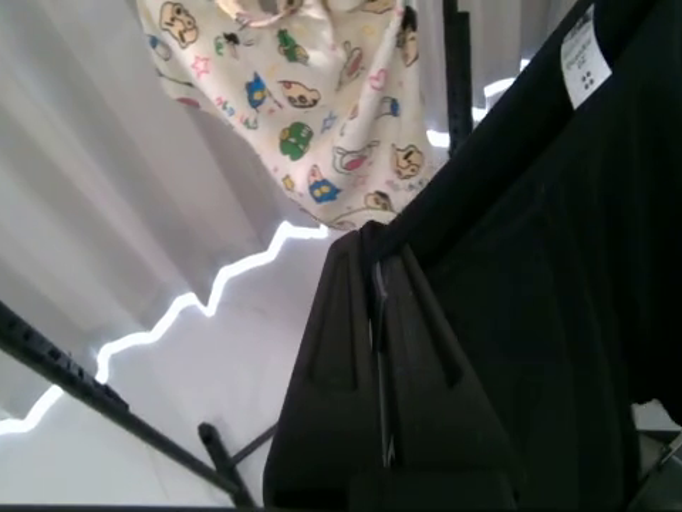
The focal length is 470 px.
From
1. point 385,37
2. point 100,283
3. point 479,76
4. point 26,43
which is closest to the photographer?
point 385,37

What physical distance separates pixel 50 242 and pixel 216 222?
1.451ft

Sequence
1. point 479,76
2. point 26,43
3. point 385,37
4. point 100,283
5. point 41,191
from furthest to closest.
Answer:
1. point 479,76
2. point 100,283
3. point 41,191
4. point 26,43
5. point 385,37

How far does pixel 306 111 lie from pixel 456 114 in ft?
1.031

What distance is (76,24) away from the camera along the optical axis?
881 mm

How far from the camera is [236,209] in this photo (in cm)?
139.9

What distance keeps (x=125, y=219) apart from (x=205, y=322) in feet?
1.219

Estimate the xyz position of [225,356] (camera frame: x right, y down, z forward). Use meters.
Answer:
(-0.322, 0.277, 1.274)

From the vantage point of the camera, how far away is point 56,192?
103.9 cm

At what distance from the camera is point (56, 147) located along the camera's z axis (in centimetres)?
98.5

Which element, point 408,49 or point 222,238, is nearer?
point 408,49

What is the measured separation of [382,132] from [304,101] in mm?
99

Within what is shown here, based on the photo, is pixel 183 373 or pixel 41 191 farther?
pixel 183 373

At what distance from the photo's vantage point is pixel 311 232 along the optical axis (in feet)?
4.941

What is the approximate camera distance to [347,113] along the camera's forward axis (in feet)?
1.695

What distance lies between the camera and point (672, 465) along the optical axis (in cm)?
48.2

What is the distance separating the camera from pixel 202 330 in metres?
1.341

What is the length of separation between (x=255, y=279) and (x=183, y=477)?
57.9cm

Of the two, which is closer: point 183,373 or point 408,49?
point 408,49

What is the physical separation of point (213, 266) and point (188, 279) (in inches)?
3.46

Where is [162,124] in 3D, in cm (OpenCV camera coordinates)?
(-43.6, -32.1, 111.7)

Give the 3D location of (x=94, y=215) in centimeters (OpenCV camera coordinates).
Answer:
(-61.3, -10.1, 113.0)

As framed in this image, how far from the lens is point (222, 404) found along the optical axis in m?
1.186
